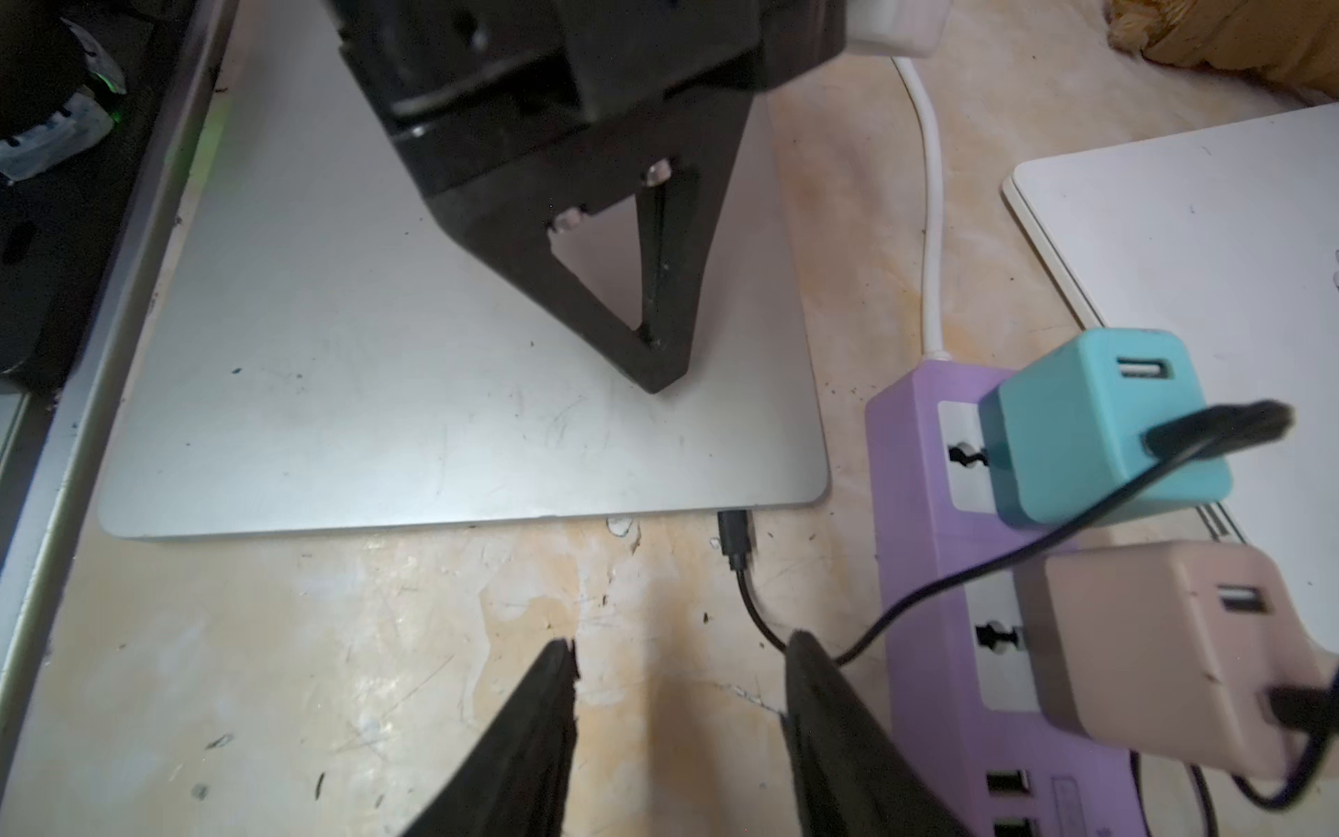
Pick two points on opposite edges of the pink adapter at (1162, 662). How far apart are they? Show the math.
Real span: about 4.6 cm
Edge pixels: (1142, 751), (1191, 541)
Span in the image = sqrt((1191 - 1142)^2 + (751 - 541)^2) = 216 px
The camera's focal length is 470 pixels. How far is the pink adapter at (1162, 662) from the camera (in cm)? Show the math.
Distance from the camera = focal length * real span / span in the image = 470 * 4.6 / 216 = 10.0 cm
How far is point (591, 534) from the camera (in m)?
0.155
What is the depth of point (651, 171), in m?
0.094
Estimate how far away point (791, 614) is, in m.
0.155
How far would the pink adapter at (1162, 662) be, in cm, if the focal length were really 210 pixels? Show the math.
Distance from the camera = focal length * real span / span in the image = 210 * 4.6 / 216 = 4.5 cm
